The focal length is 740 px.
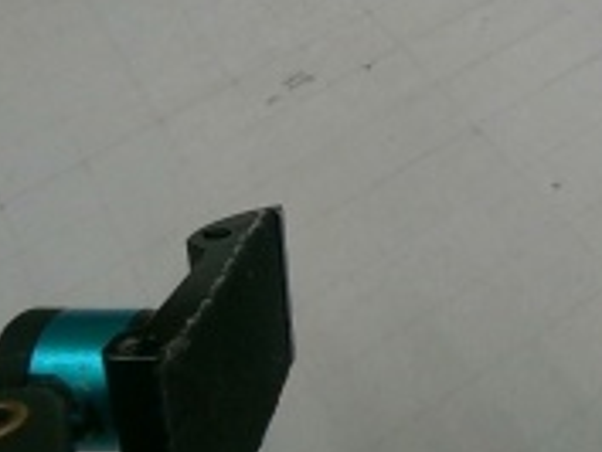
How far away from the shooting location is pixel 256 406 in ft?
0.309

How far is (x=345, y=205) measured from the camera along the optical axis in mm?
192

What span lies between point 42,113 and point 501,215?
0.468 feet

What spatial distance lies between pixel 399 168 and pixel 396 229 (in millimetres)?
19

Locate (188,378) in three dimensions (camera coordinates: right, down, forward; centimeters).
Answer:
(-1.1, 1.5, 7.6)

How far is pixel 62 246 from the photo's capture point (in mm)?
209

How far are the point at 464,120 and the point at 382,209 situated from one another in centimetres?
3.5

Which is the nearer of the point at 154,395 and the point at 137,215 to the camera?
the point at 154,395

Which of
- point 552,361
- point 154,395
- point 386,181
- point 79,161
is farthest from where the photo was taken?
point 79,161

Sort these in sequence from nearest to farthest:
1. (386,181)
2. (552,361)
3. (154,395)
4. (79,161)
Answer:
(154,395) < (552,361) < (386,181) < (79,161)

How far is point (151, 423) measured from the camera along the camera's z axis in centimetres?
7.2

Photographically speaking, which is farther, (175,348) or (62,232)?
(62,232)

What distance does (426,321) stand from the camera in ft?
0.552

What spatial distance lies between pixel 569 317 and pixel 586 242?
0.020 m

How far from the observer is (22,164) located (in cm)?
23.0

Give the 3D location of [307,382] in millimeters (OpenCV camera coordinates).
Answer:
(2, 35, 168)

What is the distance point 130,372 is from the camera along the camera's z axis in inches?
2.84

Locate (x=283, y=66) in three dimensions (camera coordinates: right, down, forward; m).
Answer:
(-0.004, -0.048, 0.227)

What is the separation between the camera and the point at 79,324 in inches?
3.31

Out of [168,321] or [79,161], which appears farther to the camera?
[79,161]

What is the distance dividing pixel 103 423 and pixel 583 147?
0.475ft

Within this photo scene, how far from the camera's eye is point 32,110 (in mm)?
242
